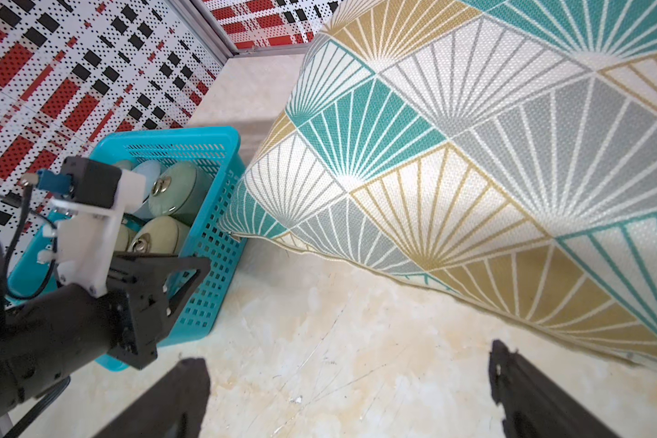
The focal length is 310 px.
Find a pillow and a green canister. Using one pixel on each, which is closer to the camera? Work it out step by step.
Pillow: at (523, 145), depth ≈ 16.0 cm
Green canister: at (180, 189), depth ≈ 39.3 cm
Comparison: 16.0 < 39.3
Closer to the camera: pillow
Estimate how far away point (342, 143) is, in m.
0.219
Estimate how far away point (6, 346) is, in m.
0.186
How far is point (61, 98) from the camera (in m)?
0.532
